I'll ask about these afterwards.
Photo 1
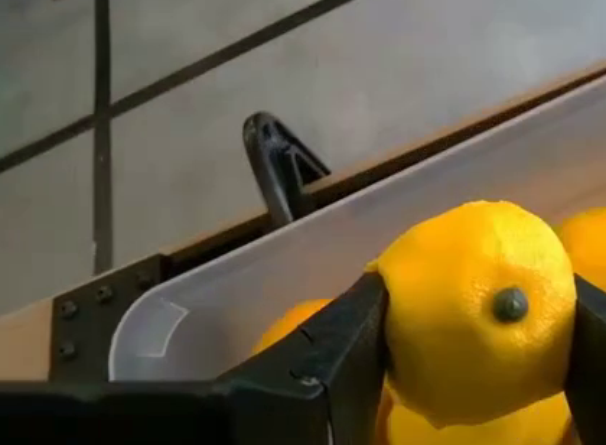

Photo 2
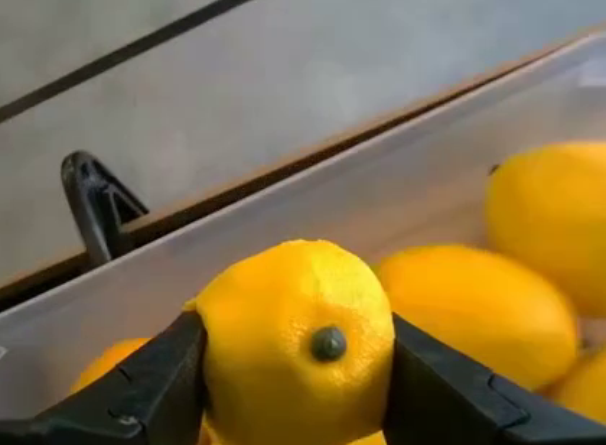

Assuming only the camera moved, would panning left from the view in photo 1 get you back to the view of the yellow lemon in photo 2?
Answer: no
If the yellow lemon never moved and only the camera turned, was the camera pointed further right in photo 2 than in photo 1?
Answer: yes
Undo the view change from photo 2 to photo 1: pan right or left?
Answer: right
